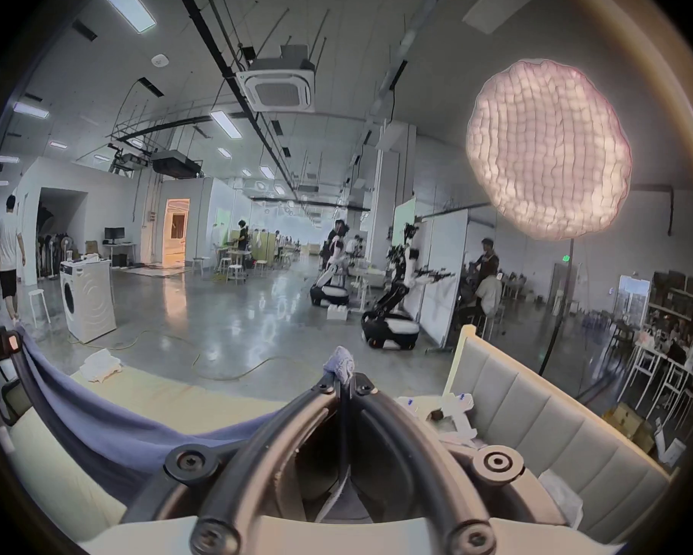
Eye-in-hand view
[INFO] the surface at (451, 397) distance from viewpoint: 71.3 centimeters
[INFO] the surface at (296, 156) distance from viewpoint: 690.7 centimeters
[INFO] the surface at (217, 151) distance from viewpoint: 553.9 centimeters
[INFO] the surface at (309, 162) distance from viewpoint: 700.3 centimeters
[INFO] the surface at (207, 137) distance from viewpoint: 515.5 centimeters
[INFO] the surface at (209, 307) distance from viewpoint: 306.8 centimeters
